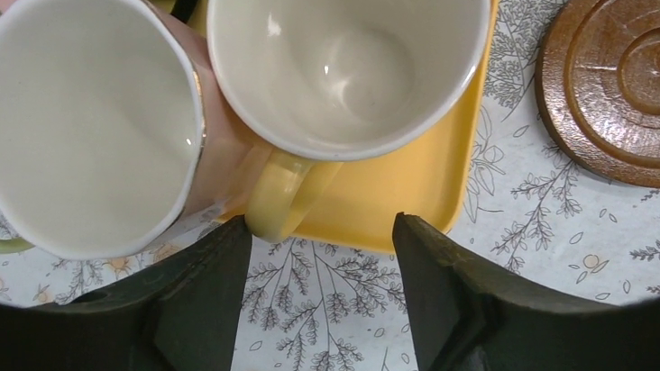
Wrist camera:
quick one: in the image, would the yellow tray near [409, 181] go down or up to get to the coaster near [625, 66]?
up

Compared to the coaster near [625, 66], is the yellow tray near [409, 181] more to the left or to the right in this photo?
left

